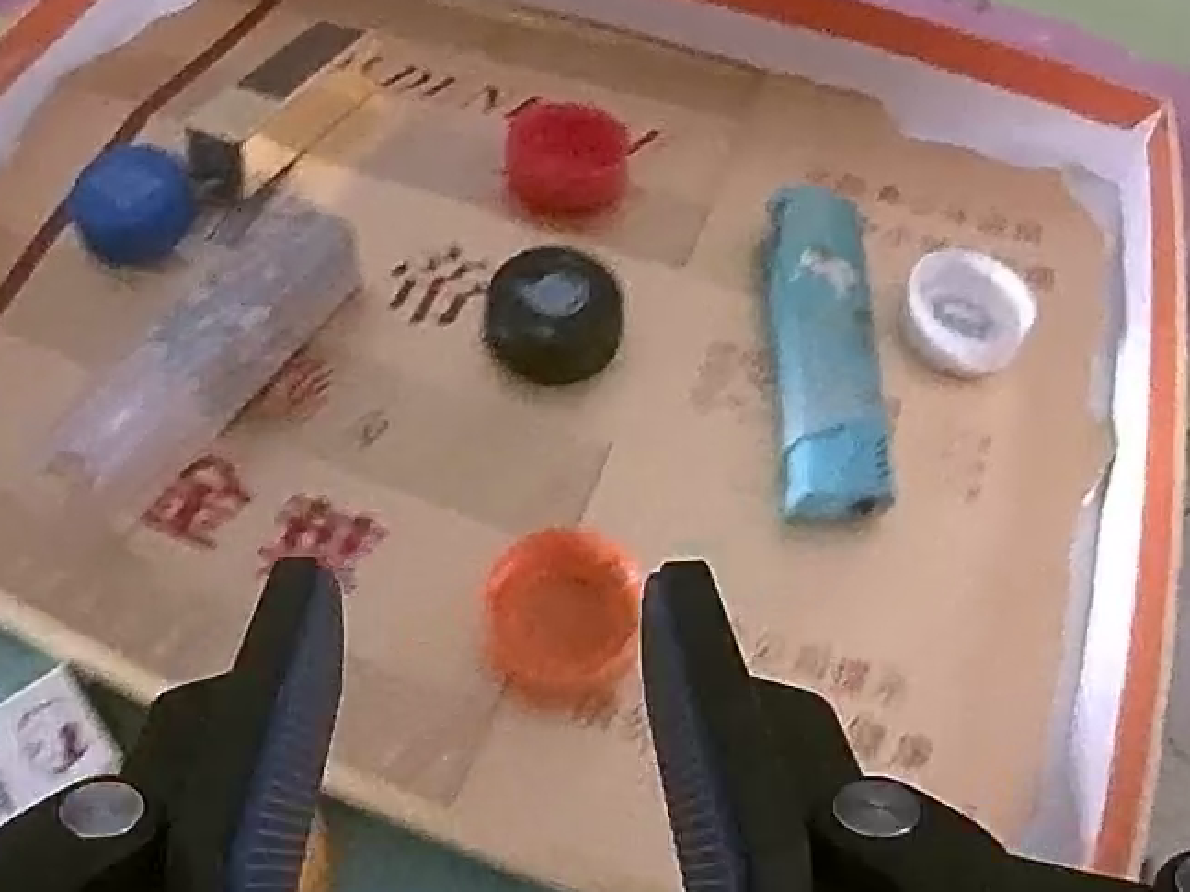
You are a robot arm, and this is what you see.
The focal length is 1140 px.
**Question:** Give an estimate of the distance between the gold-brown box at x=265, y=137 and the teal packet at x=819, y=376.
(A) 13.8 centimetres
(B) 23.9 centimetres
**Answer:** A

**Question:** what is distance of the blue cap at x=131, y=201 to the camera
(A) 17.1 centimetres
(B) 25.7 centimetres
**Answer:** B

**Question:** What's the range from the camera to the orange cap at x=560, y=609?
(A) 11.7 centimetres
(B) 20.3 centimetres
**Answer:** B

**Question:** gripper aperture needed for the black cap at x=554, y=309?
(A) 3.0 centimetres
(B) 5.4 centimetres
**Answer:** A

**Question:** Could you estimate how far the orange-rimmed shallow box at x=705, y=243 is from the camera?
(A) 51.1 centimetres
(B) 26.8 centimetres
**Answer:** B

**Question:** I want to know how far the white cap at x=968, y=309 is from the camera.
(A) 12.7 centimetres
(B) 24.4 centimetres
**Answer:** B

